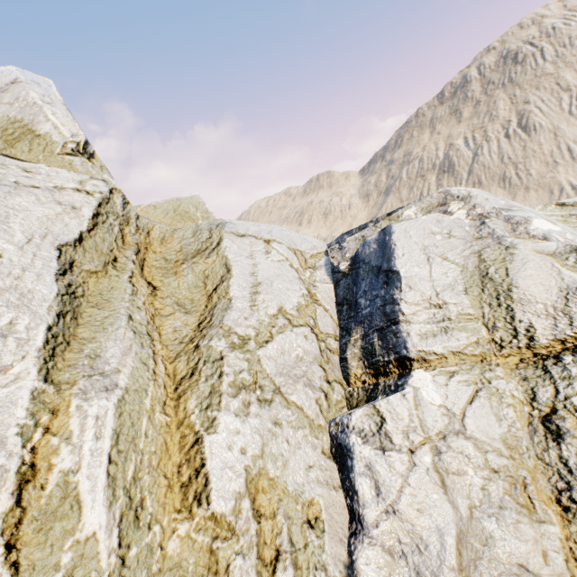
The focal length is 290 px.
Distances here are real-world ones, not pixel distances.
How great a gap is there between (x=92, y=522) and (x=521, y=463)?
15.1ft

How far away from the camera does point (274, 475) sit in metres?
3.62

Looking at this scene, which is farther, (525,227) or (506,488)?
(525,227)

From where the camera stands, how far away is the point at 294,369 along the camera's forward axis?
5.02 m

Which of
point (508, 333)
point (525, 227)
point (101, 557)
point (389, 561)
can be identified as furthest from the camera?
point (525, 227)

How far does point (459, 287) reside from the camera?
16.5ft

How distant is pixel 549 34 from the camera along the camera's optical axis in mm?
61344

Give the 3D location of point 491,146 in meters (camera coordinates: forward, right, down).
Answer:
(55.34, 39.00, -27.24)

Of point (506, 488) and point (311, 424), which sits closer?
point (506, 488)

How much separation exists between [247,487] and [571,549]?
3524 mm

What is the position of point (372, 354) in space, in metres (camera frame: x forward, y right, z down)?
(5.24, 1.53, 1.20)

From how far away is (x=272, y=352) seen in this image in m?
4.99

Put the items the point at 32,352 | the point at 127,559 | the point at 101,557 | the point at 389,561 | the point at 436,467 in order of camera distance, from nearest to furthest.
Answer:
the point at 101,557 → the point at 127,559 → the point at 32,352 → the point at 389,561 → the point at 436,467

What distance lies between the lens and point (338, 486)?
13.1 feet

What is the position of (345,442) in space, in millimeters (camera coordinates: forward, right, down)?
(4129, 819, 2200)

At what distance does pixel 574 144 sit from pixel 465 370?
209 feet

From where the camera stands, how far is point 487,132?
58.7 m

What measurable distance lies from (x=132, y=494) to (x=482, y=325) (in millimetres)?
5188

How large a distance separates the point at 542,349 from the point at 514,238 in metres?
2.09

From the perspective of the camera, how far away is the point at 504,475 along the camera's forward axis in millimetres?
3469

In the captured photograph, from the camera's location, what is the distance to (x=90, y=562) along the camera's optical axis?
228 cm

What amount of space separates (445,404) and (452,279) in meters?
2.24

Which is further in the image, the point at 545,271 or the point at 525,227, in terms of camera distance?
the point at 525,227
